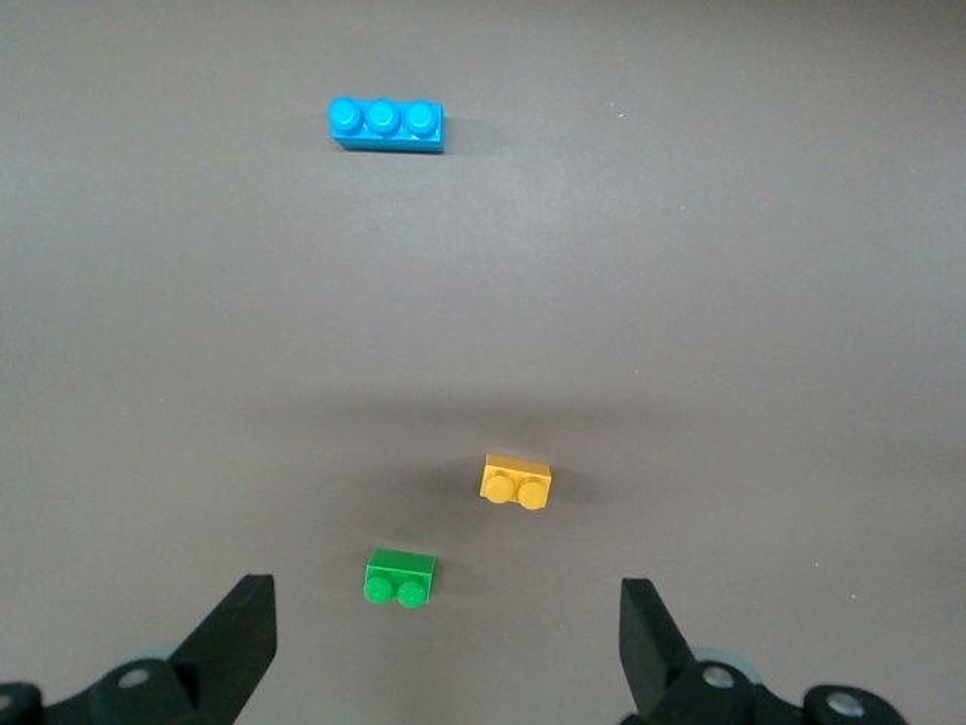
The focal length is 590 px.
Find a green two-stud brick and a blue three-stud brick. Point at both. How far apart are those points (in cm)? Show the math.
Green two-stud brick: pixel (397, 574), depth ≈ 55.4 cm
Blue three-stud brick: pixel (384, 124), depth ≈ 48.5 cm
Difference across the image ≈ 39.8 cm
Depth difference = 55.4 - 48.5 = 6.9 cm
Straight-line distance = sqrt(difference across the image^2 + depth difference^2) = sqrt(39.8^2 + 6.9^2) = 40.4 cm
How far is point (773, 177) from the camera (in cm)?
53.6
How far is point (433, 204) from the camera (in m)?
0.542
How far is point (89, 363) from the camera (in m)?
0.563
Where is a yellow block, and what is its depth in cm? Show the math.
Location: (510, 479)
Edges: (484, 477), (548, 488)
Size in the image = sqrt((548 - 484)^2 + (488 - 477)^2) = 65 px
Physical size ≈ 5.9 cm
Depth = focal length * physical size / size in the image = 590 * 5.9 / 65 = 53.6 cm
